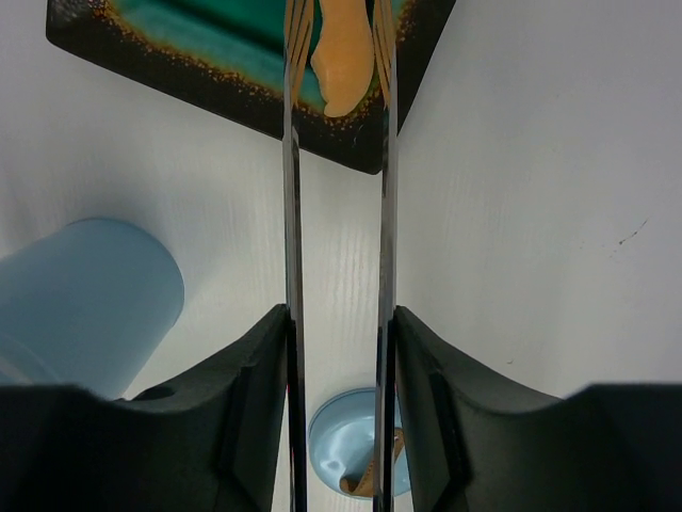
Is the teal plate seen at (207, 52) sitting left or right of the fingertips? To line up with the teal plate seen at (207, 52), the gripper must shift left.
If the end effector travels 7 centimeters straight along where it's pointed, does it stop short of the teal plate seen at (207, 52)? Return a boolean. True
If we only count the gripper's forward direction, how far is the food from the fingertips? The approach-axis offset between the TCP and the food is 15.3 centimeters.
